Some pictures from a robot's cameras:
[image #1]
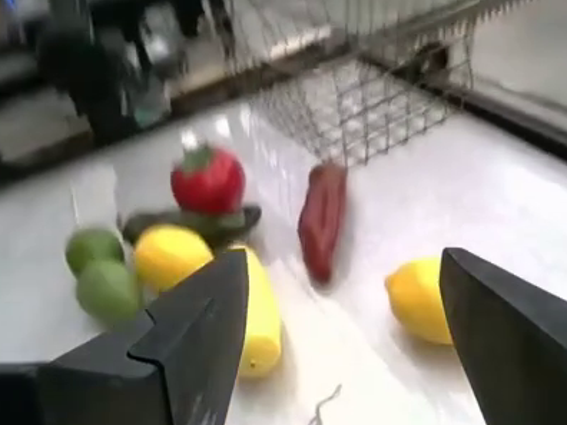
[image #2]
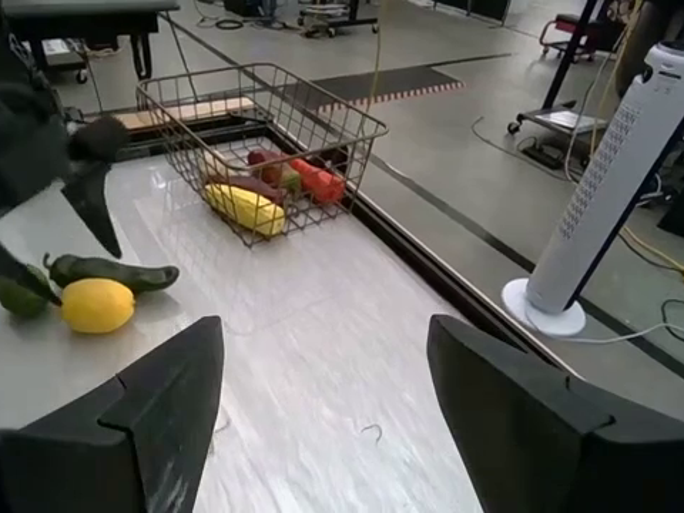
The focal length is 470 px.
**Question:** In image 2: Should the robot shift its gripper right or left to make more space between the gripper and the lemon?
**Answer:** right

